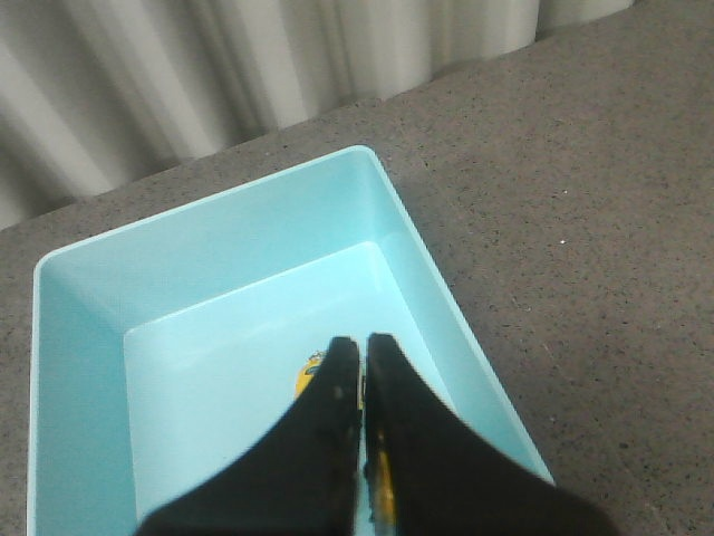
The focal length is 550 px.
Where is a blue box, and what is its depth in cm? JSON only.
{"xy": [180, 321], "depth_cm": 43.5}
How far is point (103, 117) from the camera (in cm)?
50.4
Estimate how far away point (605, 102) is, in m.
0.522
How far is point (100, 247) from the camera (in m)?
0.370
